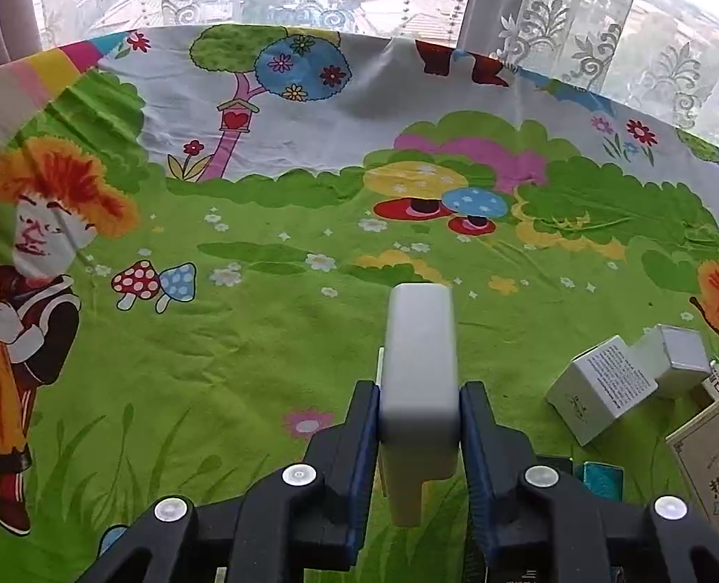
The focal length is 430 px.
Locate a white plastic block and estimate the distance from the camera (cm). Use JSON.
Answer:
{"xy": [416, 363], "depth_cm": 11.9}

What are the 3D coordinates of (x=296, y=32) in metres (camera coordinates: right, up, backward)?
(-0.076, 0.276, -0.402)

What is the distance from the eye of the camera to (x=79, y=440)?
191 millimetres

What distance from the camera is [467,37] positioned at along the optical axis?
45.1 centimetres

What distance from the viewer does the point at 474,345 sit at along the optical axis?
0.254 meters

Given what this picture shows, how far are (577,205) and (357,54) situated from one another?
10.66 inches

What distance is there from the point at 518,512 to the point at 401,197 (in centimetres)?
29.4

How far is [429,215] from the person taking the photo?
328 millimetres

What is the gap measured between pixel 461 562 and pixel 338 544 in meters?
0.143

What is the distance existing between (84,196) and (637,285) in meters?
0.443

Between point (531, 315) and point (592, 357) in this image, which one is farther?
point (531, 315)

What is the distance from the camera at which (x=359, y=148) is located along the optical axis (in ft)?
1.242

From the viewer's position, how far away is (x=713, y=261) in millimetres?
328

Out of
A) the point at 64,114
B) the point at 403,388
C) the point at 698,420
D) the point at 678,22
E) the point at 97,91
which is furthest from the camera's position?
the point at 678,22

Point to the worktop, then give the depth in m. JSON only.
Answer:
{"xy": [213, 355], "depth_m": 0.235}

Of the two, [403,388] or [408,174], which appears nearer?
[403,388]

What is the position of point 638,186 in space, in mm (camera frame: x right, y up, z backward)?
(290, 111, -374)

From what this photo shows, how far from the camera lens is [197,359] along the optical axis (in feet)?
0.762

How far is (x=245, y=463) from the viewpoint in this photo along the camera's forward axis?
198 mm
